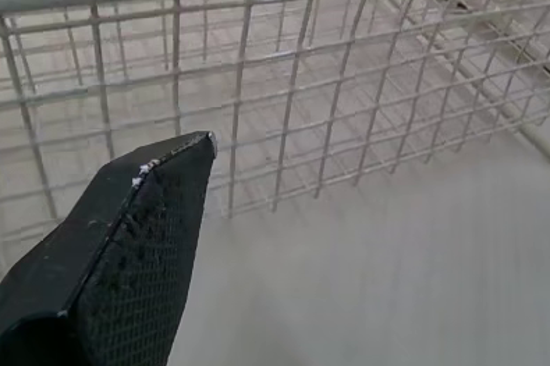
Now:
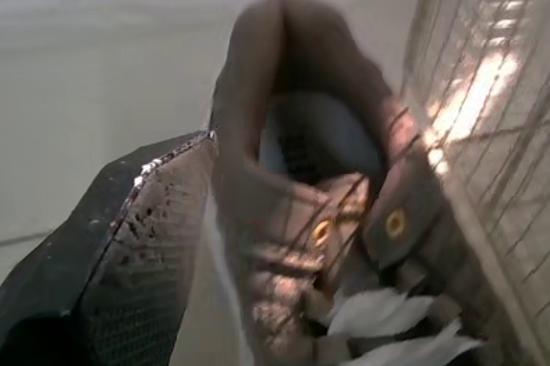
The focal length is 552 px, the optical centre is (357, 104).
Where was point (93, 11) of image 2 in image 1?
out of view
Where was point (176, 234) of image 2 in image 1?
on the gripper
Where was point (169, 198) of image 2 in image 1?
on the gripper
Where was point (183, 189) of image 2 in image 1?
on the gripper
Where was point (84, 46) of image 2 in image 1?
out of view
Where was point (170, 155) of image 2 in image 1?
on the gripper
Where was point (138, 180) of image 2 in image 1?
on the gripper
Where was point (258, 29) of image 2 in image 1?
out of view
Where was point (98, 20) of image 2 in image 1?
out of view
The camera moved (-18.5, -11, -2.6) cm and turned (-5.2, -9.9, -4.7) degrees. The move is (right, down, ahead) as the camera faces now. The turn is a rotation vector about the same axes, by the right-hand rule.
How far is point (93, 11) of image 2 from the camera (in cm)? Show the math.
Match in image 1: out of view, so can't triangulate
Depth by eye ≈ 33.0 cm
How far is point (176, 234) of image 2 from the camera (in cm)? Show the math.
Match in image 1: it moves with the camera, so can't triangulate
Depth by eye ≈ 8.1 cm
